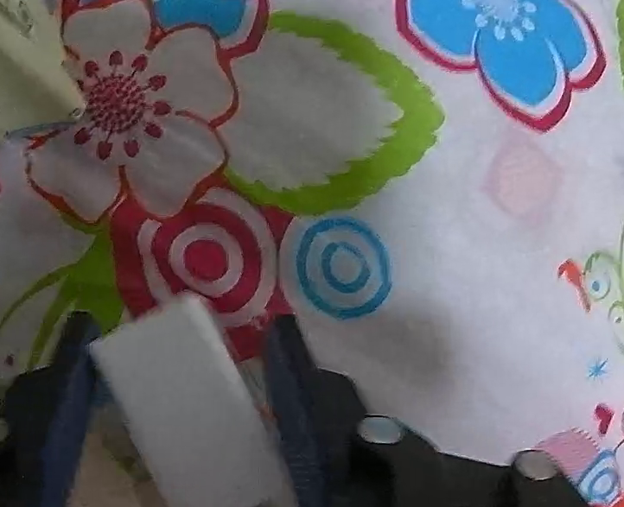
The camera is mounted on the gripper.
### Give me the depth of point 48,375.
~88 millimeters.

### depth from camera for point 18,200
~135 millimeters.

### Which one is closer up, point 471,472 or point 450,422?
Point 471,472.

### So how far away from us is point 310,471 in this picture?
~82 millimeters.

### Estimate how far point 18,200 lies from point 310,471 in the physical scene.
~111 millimeters.

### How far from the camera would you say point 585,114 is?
~159 millimeters.

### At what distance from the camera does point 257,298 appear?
~139 millimeters.

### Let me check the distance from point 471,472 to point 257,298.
~76 millimeters.

